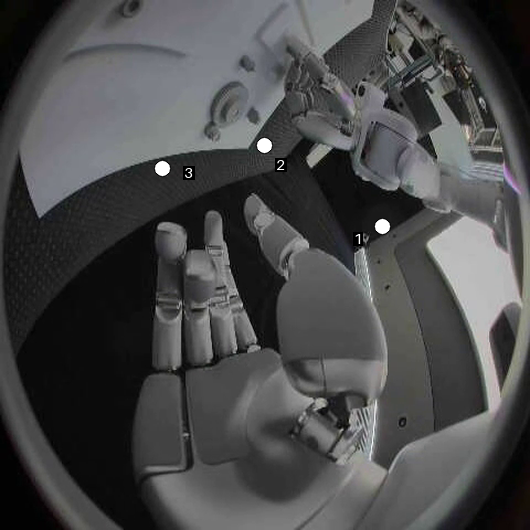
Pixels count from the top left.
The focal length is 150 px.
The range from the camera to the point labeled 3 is 174 millimeters.
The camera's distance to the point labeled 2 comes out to 390 millimeters.
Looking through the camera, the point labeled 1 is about 1939 millimeters away.
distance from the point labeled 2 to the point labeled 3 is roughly 316 millimeters
